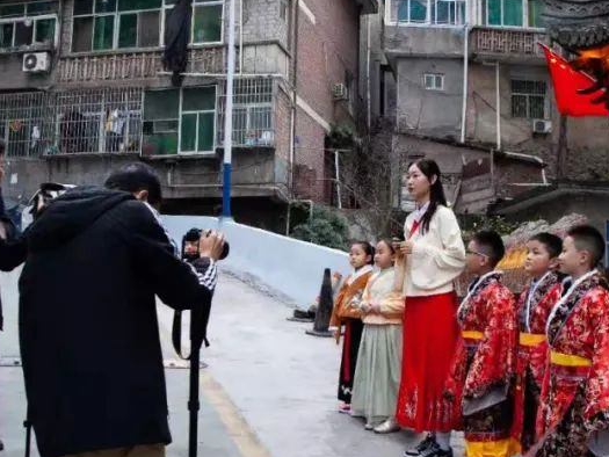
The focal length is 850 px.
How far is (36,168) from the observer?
23.7 metres

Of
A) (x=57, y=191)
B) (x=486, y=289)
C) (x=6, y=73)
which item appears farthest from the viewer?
(x=6, y=73)

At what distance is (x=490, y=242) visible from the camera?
5711 mm

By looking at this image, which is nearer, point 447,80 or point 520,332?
point 520,332

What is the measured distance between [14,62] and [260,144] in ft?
26.5

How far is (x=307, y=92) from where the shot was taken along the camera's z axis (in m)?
24.9

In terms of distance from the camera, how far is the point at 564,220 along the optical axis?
12877mm

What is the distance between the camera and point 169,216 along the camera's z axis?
22.4m

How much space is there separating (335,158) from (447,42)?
193 inches

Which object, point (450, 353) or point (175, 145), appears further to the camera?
point (175, 145)

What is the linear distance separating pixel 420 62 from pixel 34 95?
1127 cm

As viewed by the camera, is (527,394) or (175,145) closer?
(527,394)

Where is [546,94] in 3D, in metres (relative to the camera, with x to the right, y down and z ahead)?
(7.22, -3.99, 25.31)

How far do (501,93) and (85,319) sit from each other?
23698 mm

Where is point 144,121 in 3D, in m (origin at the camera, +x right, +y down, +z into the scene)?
(-4.32, -2.90, 23.05)

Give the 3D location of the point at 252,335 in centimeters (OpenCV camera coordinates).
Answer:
(-69, 142, 1136)

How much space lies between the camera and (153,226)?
3067 mm

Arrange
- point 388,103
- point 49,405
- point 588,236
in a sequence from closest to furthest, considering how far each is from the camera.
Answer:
1. point 49,405
2. point 588,236
3. point 388,103

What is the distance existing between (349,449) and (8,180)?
19878 millimetres

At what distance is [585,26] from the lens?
878cm

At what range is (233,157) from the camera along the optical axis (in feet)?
73.1

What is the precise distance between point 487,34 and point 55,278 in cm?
2373

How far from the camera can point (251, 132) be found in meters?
22.1
